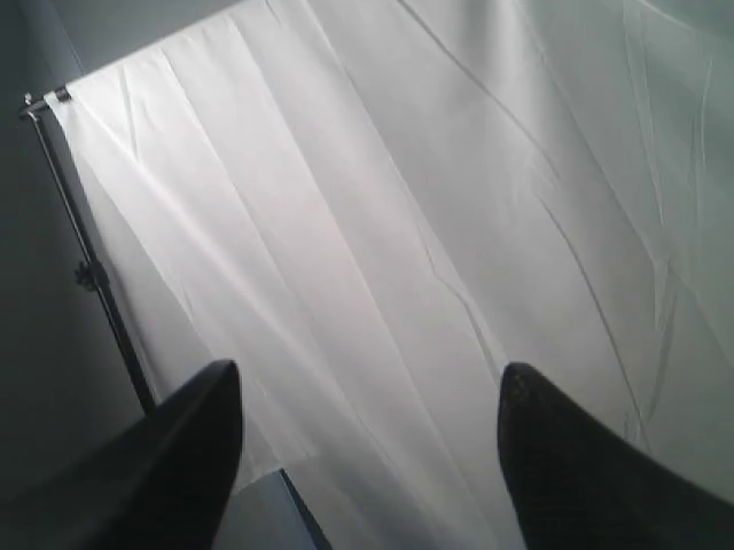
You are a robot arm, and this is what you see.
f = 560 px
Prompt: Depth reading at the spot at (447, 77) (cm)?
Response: 78.7 cm from the camera.

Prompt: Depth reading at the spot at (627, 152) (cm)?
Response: 76.7 cm from the camera.

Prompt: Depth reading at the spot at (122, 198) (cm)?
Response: 89.6 cm from the camera.

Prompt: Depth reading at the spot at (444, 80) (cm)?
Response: 78.7 cm from the camera.

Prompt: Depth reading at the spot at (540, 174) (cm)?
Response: 78.3 cm from the camera.

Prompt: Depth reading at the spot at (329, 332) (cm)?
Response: 86.9 cm from the camera.

